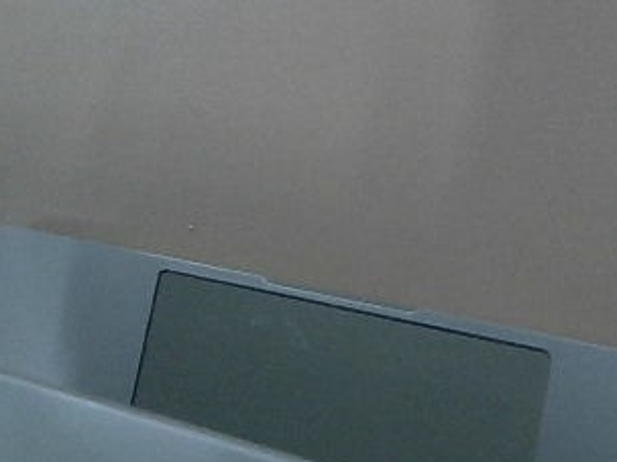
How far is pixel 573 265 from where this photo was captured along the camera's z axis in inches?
9.95

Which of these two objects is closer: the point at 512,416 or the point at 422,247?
the point at 512,416

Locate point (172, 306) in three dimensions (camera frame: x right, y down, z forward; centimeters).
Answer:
(-4.4, 2.5, 31.6)

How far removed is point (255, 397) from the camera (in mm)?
294

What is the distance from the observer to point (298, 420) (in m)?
0.284

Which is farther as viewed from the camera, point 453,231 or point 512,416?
point 453,231

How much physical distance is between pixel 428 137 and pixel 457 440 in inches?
3.54

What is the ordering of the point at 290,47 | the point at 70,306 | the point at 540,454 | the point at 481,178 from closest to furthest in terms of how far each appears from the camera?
the point at 540,454, the point at 481,178, the point at 290,47, the point at 70,306

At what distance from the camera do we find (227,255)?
0.315 meters

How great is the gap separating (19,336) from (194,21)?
129mm

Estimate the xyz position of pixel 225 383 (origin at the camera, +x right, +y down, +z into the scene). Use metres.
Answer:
(-0.026, 0.048, 0.301)

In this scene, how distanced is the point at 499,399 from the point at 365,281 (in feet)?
0.189

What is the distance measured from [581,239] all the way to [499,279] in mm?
26

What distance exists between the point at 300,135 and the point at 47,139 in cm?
11.1

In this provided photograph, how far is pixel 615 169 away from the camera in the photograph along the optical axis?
250 millimetres

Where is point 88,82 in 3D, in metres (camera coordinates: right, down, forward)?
(-0.080, -0.055, 0.360)

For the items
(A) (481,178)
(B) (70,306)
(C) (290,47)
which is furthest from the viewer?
(B) (70,306)

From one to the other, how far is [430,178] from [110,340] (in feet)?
0.410

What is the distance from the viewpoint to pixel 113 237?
34.3 centimetres

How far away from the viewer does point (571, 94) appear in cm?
26.0

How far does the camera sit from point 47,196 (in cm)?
36.2

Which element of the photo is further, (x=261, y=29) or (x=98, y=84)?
(x=98, y=84)

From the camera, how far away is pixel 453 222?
274 millimetres
